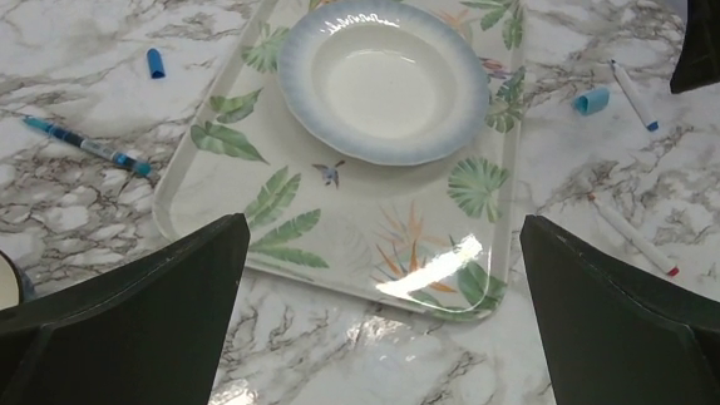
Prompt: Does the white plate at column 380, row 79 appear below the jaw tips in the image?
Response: nope

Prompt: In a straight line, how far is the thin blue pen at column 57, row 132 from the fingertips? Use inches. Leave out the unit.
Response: 16.0

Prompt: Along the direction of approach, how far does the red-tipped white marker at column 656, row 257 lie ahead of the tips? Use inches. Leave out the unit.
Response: 6.4

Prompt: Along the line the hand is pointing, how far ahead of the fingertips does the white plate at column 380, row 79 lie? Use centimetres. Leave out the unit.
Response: 31.7

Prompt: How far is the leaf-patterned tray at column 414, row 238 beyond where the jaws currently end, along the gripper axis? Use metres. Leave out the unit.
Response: 0.153

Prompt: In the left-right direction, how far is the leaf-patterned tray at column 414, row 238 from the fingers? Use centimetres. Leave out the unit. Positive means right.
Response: +1.5

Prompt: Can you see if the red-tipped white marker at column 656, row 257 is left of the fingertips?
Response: nope

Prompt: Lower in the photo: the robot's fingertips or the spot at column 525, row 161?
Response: the robot's fingertips

